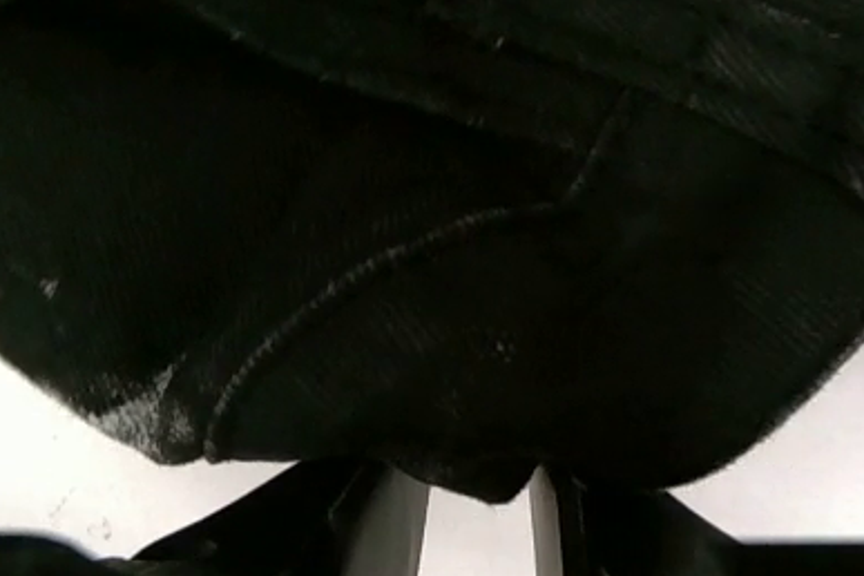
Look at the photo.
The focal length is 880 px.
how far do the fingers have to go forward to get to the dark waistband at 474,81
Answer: 0.6cm
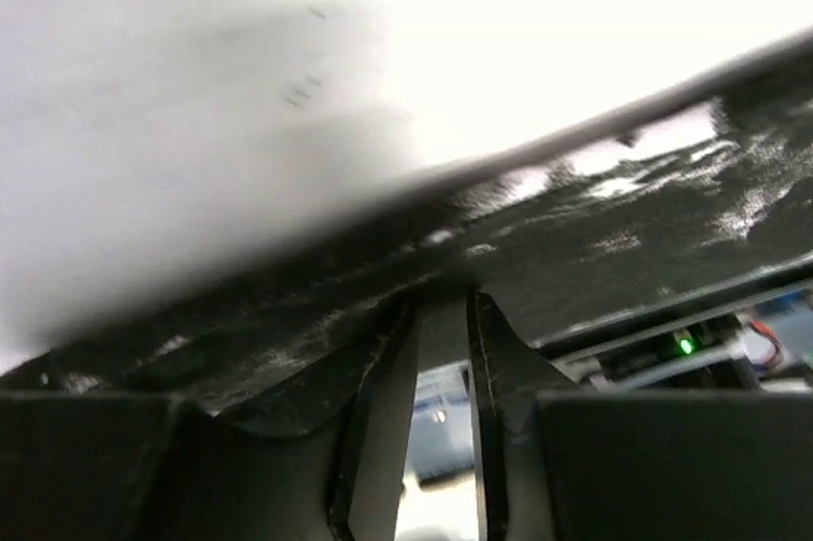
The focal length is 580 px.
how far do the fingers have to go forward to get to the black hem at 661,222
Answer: 0.7cm
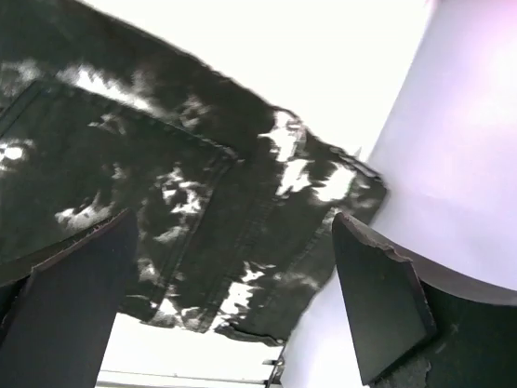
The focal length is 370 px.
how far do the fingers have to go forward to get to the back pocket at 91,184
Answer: 7.1cm
